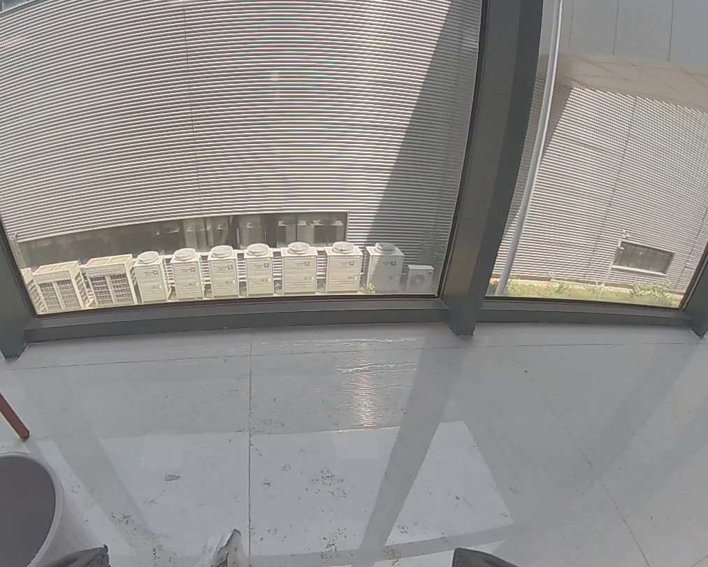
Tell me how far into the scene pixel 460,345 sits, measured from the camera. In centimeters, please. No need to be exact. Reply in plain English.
Pixel 460,345 appears at a camera distance of 112 centimeters.
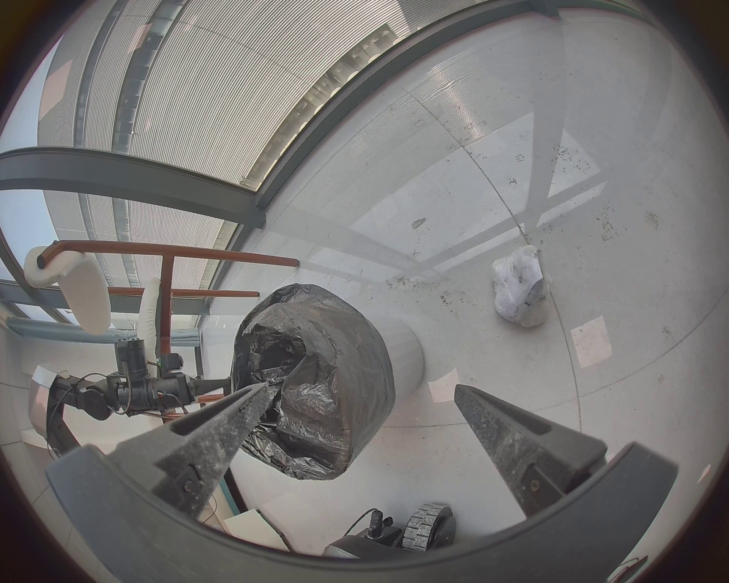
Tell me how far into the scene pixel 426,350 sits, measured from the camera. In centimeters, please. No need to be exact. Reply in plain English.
Pixel 426,350 appears at a camera distance of 36 centimeters.
